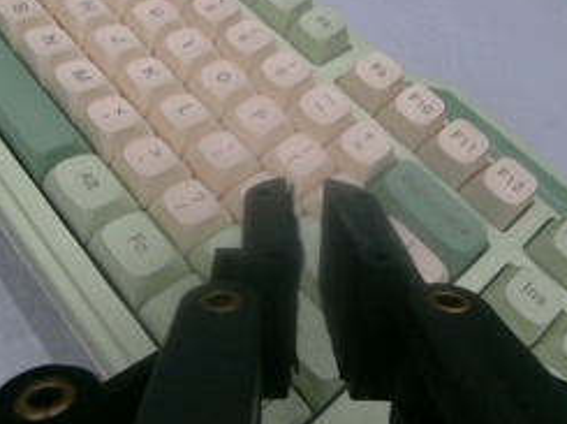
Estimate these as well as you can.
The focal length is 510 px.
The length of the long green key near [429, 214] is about 35 mm.
